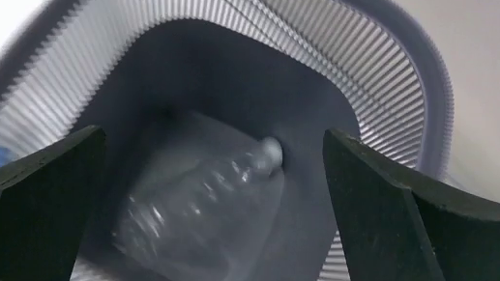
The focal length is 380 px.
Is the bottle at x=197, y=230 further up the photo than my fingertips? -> no
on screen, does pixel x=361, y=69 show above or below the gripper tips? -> above
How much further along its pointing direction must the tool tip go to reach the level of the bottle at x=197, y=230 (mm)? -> approximately 75 mm
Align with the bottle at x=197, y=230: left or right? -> left
